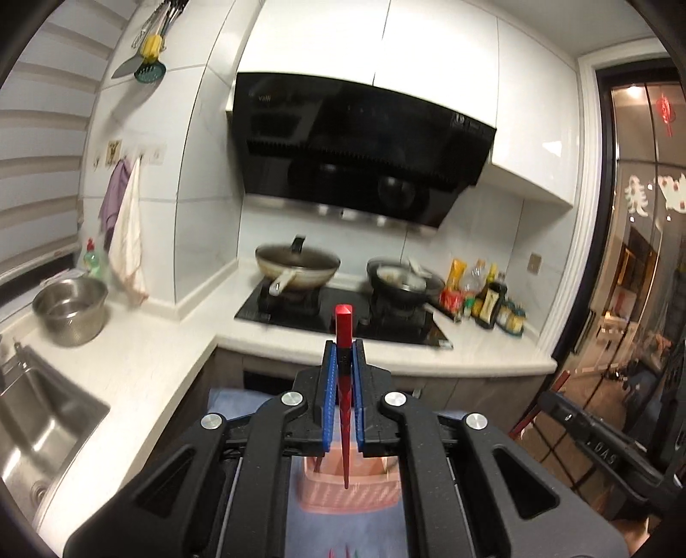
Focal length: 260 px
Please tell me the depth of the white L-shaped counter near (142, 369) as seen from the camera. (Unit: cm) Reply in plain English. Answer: The white L-shaped counter near (142, 369) has a depth from the camera of 45.4 centimetres.
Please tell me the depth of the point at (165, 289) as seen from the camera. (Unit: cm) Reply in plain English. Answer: The point at (165, 289) has a depth from the camera of 64.9 centimetres.
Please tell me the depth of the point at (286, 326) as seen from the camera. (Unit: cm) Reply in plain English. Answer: The point at (286, 326) has a depth from the camera of 81.4 centimetres.
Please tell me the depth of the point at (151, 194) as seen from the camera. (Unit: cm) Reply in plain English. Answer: The point at (151, 194) has a depth from the camera of 56.2 centimetres.
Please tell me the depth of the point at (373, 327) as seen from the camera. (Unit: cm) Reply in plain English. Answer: The point at (373, 327) has a depth from the camera of 91.2 centimetres.
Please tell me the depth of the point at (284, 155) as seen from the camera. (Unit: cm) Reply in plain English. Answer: The point at (284, 155) has a depth from the camera of 91.5 centimetres.
